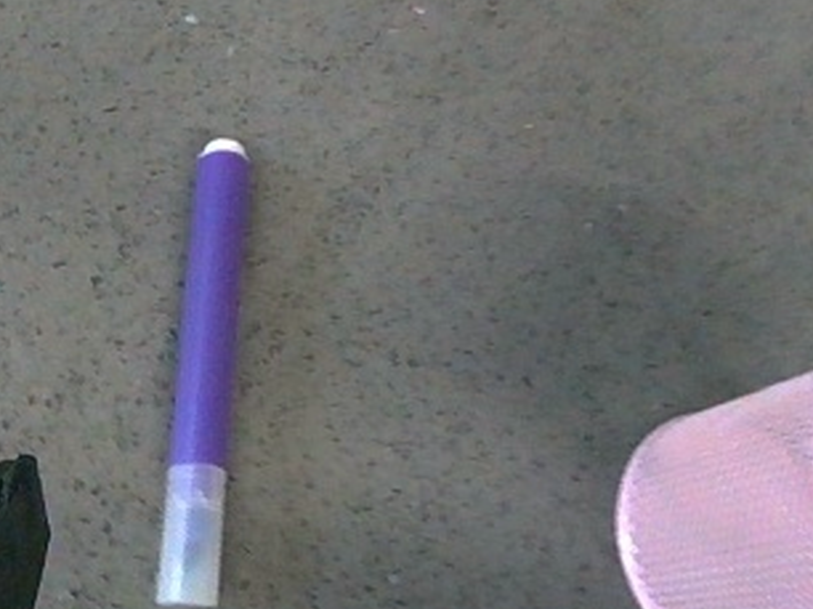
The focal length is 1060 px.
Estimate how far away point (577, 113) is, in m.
0.381
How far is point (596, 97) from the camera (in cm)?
38.7
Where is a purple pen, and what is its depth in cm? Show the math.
Position in the image: (197, 453)
Edge pixels: (186, 603), (223, 140)
Size in the image = √((223 − 186)² + (603 − 140)²) = 464 px
Physical size ≈ 13.1 cm
Distance from the camera = focal length × physical size / size in the image = 1060 × 13.1 / 464 = 29.9 cm
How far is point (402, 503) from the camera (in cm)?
30.3
